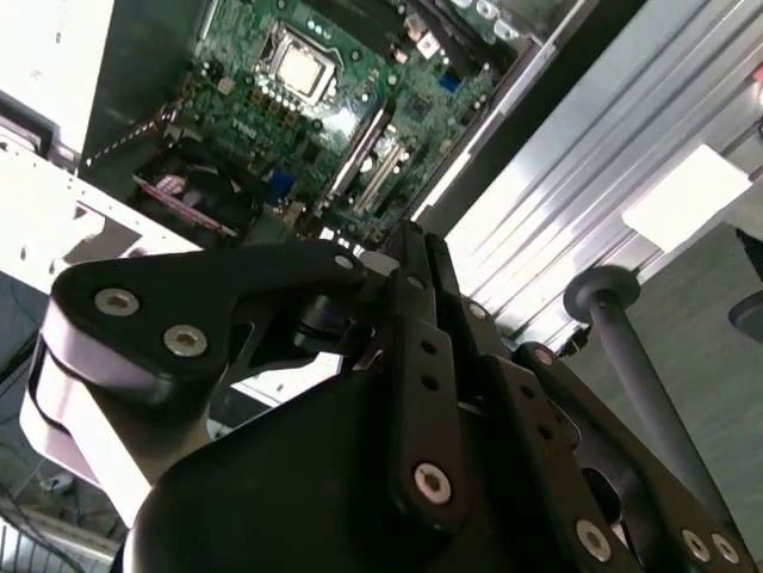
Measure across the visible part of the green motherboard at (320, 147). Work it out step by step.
Real span ≈ 19.2 cm
Edge pixels: (294, 227), (357, 35)
Span in pixels = sqrt((357 - 294)^2 + (227 - 35)^2) = 202 px
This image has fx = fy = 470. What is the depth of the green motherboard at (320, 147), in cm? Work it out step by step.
Depth = focal length * real span / span in pixels = 470 * 19.2 / 202 = 44.7 cm
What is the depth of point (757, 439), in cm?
184.2
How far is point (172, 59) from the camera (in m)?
0.410
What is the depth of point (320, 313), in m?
0.109
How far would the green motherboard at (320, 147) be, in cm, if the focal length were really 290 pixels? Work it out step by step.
Depth = focal length * real span / span in pixels = 290 * 19.2 / 202 = 27.6 cm
